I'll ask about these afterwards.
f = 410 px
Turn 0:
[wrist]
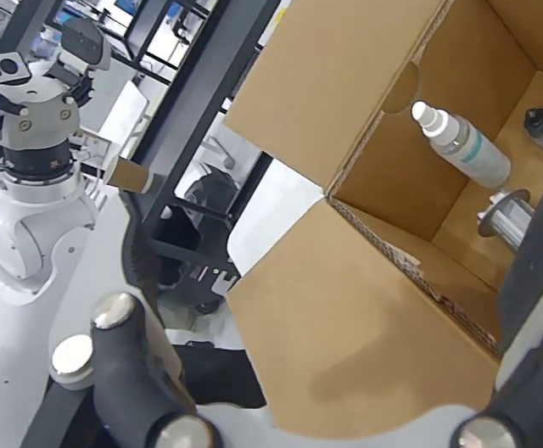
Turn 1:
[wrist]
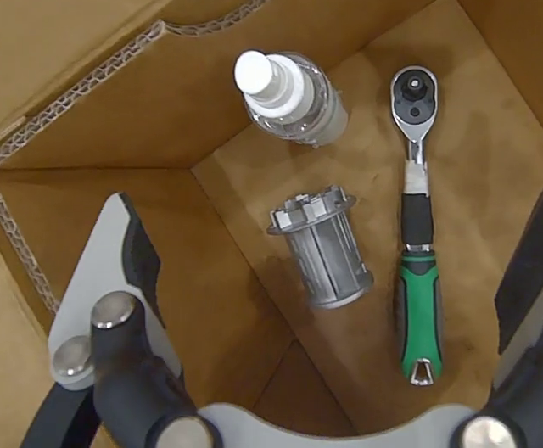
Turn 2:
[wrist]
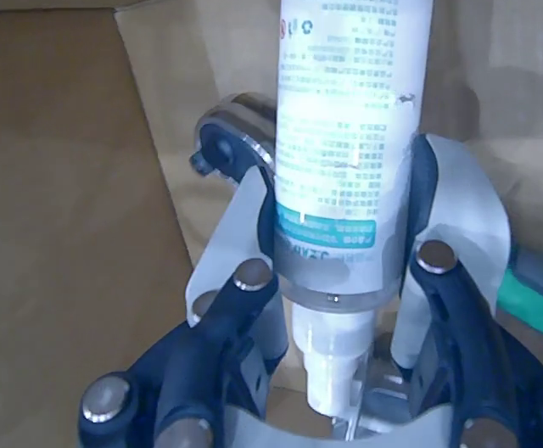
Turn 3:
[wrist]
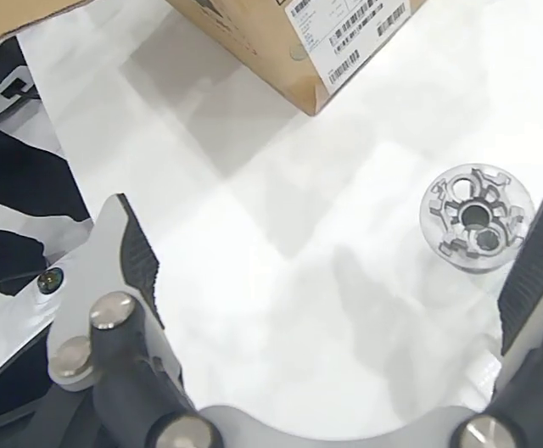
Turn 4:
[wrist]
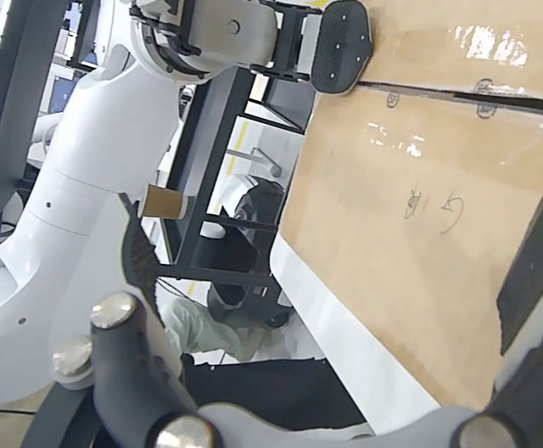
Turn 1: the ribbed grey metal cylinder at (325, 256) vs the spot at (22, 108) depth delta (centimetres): 8.7
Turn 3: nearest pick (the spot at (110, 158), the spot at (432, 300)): spot at (432, 300)
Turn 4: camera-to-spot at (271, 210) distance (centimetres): 177.7
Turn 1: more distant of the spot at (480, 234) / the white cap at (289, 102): spot at (480, 234)
